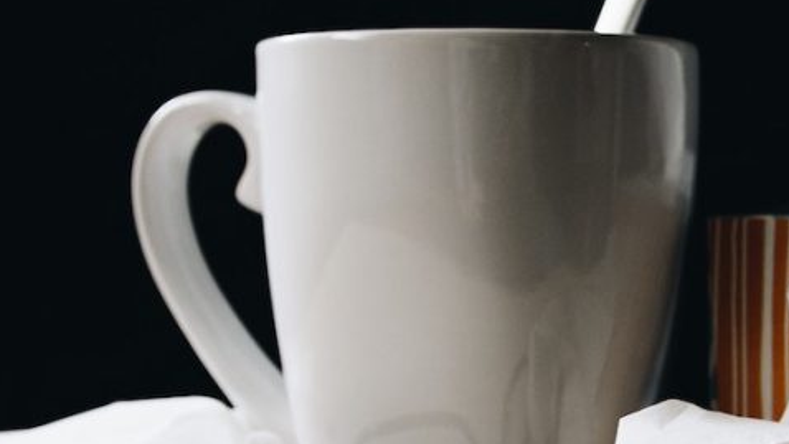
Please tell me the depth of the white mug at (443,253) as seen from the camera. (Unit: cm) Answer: 46.9cm
